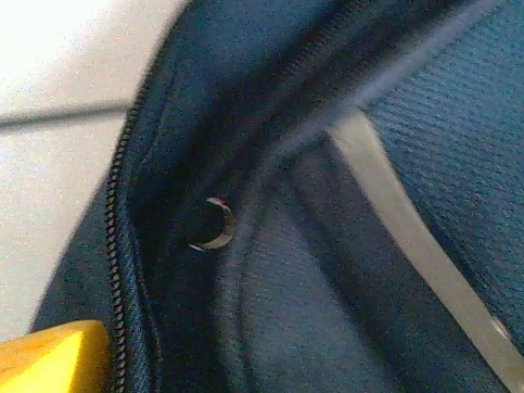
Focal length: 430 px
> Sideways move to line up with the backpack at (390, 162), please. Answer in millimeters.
16 mm to the right
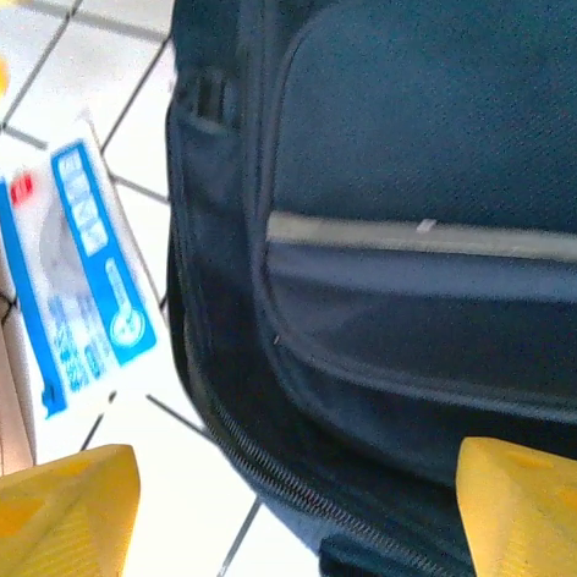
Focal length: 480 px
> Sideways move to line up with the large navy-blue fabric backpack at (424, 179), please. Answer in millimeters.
47 mm to the right
